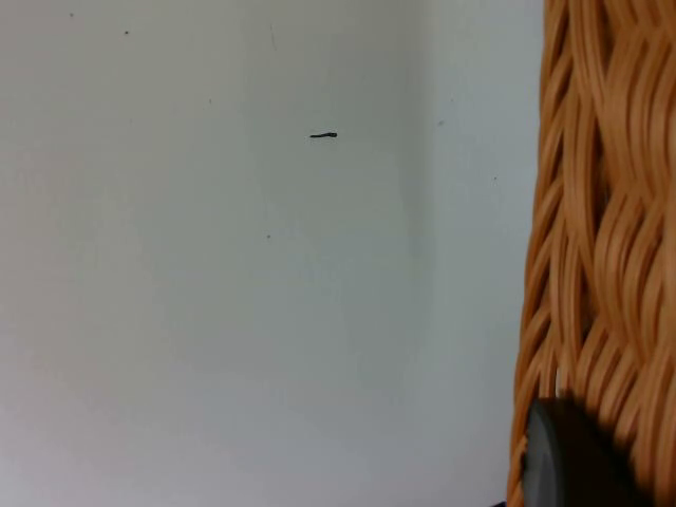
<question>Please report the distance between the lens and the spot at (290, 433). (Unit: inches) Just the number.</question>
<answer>13.5</answer>
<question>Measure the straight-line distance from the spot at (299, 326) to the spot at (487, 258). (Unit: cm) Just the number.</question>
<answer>11.9</answer>
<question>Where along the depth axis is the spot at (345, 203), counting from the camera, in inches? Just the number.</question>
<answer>13.1</answer>
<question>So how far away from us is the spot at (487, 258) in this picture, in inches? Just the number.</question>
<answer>14.8</answer>
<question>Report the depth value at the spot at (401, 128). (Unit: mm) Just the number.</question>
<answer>340</answer>
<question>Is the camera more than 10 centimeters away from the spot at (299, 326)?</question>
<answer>yes</answer>
